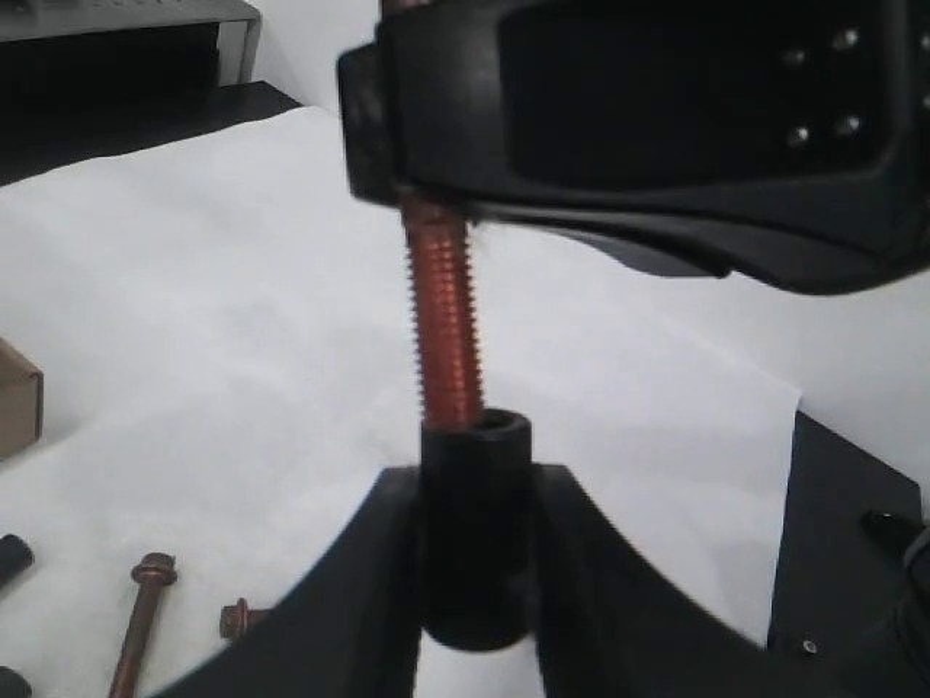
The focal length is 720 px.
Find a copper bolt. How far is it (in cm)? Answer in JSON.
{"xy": [442, 314], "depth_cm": 10.5}
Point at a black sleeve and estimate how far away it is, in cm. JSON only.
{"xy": [472, 486], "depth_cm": 10.3}
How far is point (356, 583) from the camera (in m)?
0.081
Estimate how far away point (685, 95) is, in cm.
9.5
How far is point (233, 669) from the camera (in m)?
0.065
